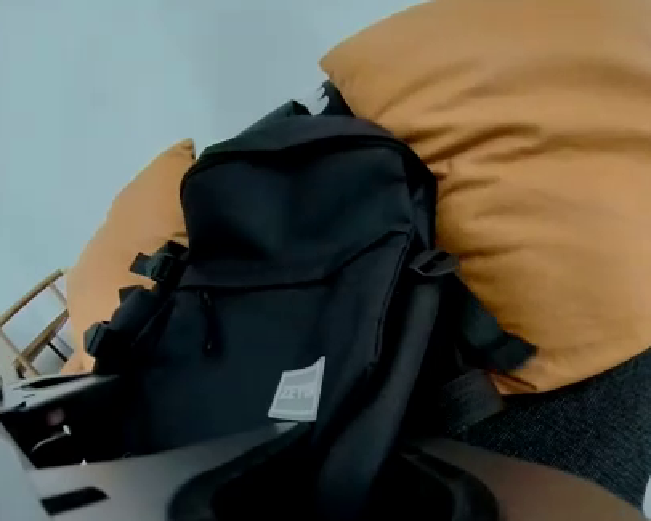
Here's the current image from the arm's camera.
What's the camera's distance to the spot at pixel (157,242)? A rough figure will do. 31 cm from the camera.
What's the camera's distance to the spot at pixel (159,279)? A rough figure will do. 20 cm from the camera.
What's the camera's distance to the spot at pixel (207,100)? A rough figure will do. 37 cm from the camera.
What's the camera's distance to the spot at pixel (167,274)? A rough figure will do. 21 cm from the camera.
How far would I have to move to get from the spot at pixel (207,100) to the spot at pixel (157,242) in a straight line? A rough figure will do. I get 26 cm.
